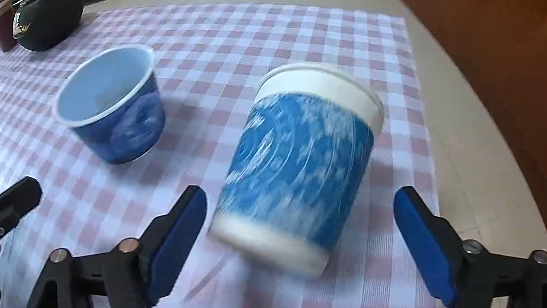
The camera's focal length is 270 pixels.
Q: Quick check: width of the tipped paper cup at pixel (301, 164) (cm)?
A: Close to 5.5 cm.
